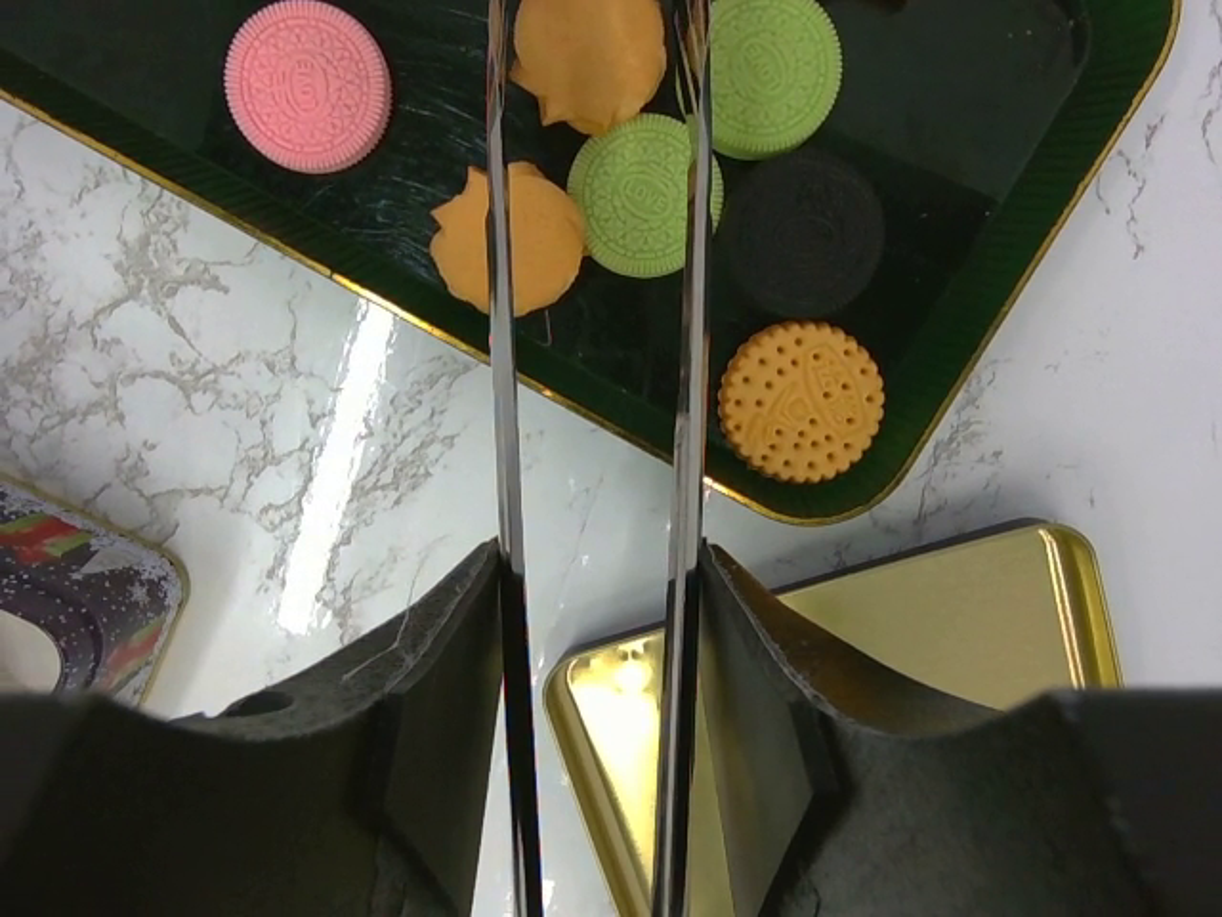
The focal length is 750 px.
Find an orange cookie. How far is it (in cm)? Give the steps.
Location: (799, 400)
Endpoints: (766, 472), (838, 328)
Apparent size = sqrt((838 - 766)**2 + (472 - 328)**2) = 161 px
True size ~ 4.6 cm
Distance = focal length * true size / apparent size = 750 * 4.6 / 161 = 21.4 cm
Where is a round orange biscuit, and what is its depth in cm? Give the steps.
Location: (592, 56)
Endpoints: (514, 67), (665, 67)
Apparent size = 665 - 514 = 151 px
True size ~ 4.0 cm
Distance = focal length * true size / apparent size = 750 * 4.0 / 151 = 19.9 cm
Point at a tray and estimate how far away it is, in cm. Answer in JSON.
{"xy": [982, 109], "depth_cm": 21.4}
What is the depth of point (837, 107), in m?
0.213
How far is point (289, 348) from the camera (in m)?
0.228
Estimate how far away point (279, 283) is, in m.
0.224
